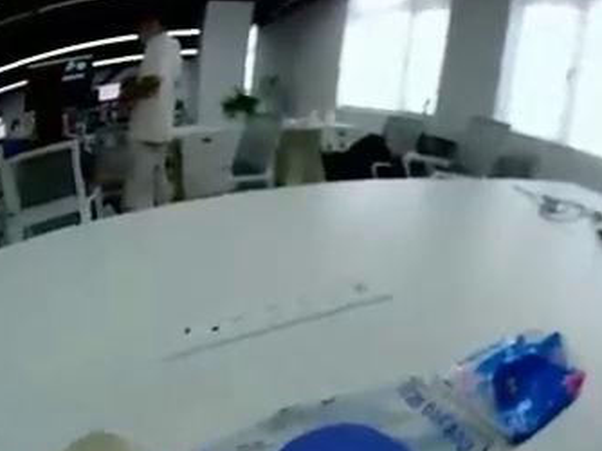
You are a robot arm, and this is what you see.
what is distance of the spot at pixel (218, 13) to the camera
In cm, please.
486.6 cm

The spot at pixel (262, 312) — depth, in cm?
44.6 cm

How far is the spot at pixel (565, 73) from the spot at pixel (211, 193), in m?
2.670 m

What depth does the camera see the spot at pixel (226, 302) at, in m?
0.471 m

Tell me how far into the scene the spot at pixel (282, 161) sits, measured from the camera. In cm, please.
300.5 cm

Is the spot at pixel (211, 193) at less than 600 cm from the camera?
yes

